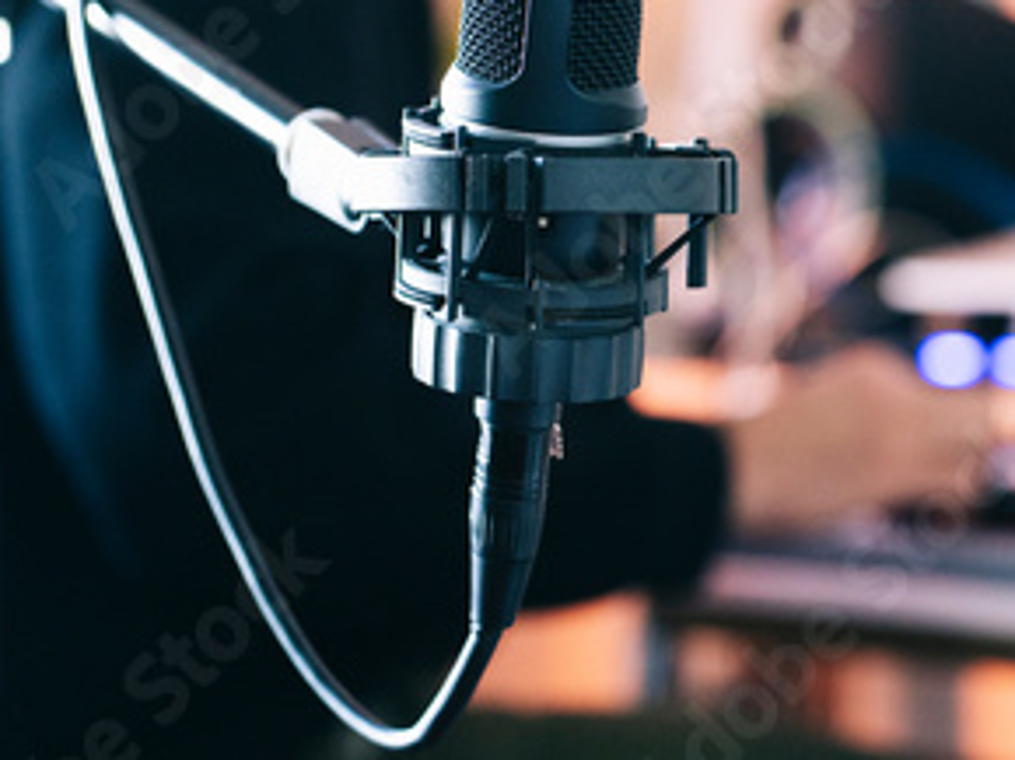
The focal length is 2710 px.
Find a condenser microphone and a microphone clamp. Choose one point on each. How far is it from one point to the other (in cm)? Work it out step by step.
Condenser microphone: at (547, 138), depth ≈ 73.6 cm
Microphone clamp: at (519, 243), depth ≈ 74.0 cm
Gap in the image plane ≈ 3.0 cm
Depth gap = 74.0 - 73.6 = 0.4 cm
Straight-line distance = sqrt(gap in the image plane^2 + depth gap^2) = sqrt(3.0^2 + 0.4^2) = 3.0 cm
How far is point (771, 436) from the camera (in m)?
1.603
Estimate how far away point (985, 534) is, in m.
1.590
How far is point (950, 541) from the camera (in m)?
1.585
